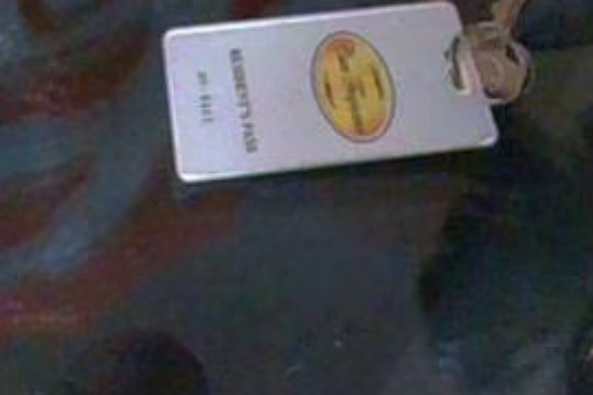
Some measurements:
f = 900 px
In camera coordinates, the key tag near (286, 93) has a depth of 24.8 cm.
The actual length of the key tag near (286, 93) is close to 10.0 cm.
